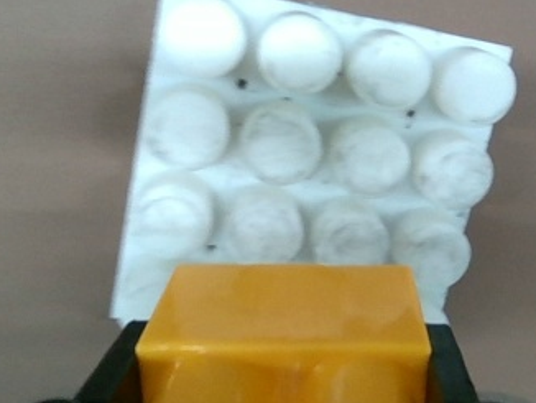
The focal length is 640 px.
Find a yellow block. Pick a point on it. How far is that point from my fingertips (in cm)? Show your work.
Where the fingertips would meet: at (289, 351), depth ≈ 16.4 cm
Yellow block: at (278, 365), depth ≈ 13.1 cm
Ahead = object depth − fingertip depth = 13.1 − 16.4 = -3.3 cm
Right of the fingertips ≈ 0.0 cm
Down from the fingertips ≈ -1.0 cm
Total distance = √(ahead² + right² + down²) = √((-3.3)² + 0.0² + (-1.0)²) = 3.4 cm
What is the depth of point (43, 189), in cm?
22.3
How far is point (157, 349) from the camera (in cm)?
13.1
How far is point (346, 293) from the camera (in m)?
0.15
